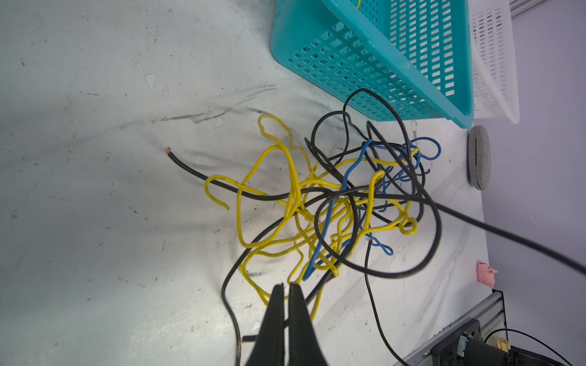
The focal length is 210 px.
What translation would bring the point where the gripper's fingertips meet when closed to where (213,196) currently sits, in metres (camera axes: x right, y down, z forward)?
(-0.061, -0.038, 0.078)

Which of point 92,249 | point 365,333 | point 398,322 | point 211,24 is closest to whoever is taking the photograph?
point 92,249

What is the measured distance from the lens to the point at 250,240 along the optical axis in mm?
186

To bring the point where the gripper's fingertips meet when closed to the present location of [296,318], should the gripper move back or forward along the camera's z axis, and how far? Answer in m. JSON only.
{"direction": "back", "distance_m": 0.022}

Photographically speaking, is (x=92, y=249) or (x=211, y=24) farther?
(x=211, y=24)

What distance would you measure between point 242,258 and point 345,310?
0.147 meters

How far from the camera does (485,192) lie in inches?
23.65

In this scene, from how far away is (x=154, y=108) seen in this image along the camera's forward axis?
15.5 cm

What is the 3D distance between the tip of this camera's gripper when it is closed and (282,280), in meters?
0.114

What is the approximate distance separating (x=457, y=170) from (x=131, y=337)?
61.9cm

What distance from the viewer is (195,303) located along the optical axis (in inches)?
6.22

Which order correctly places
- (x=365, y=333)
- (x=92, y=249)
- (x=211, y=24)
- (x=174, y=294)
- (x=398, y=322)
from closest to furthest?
(x=92, y=249), (x=174, y=294), (x=211, y=24), (x=365, y=333), (x=398, y=322)

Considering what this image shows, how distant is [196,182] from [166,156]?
0.028m

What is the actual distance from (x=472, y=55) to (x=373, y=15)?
15.6 centimetres

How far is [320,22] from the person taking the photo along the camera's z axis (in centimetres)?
15.1

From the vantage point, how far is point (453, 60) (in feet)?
0.862

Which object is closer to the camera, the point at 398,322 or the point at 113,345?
the point at 113,345

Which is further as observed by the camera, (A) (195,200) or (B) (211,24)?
(B) (211,24)

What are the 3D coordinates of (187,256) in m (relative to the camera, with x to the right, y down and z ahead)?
(-0.077, 0.055, 0.158)

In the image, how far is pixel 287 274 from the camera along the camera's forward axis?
20.4 centimetres

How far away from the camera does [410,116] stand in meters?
0.262

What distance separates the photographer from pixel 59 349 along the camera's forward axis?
11.8 centimetres

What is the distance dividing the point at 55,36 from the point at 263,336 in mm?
202

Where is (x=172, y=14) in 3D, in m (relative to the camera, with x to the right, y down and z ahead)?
(-0.095, -0.127, 0.169)

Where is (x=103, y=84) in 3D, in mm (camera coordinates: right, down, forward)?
(-126, -62, 140)

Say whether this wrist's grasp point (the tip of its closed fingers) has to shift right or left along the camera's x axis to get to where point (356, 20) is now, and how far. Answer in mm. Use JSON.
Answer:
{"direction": "right", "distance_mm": 44}

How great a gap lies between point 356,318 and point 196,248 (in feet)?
0.678
